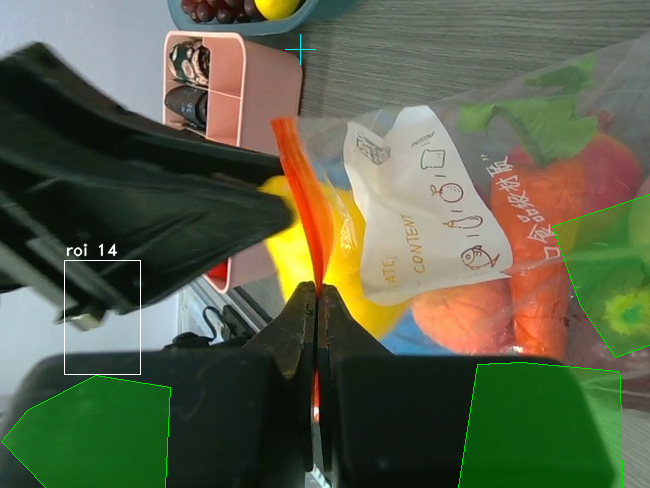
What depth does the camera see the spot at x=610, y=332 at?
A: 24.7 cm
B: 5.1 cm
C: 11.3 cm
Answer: A: 24.7 cm
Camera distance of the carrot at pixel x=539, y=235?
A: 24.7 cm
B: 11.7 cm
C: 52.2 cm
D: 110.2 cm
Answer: A: 24.7 cm
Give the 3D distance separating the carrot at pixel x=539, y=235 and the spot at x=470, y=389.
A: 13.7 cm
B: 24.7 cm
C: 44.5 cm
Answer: B: 24.7 cm
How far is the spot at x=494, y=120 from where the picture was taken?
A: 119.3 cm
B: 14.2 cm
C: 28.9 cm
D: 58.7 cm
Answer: C: 28.9 cm
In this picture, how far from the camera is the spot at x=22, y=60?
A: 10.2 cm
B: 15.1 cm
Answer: B: 15.1 cm
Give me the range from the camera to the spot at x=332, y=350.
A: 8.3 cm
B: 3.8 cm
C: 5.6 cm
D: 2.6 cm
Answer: A: 8.3 cm
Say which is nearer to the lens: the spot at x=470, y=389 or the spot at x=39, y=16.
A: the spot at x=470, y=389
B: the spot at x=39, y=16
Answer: A: the spot at x=470, y=389
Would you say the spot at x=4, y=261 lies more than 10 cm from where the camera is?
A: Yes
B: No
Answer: A: Yes
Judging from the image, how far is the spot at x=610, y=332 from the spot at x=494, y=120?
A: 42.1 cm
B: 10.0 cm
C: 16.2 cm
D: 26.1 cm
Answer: C: 16.2 cm
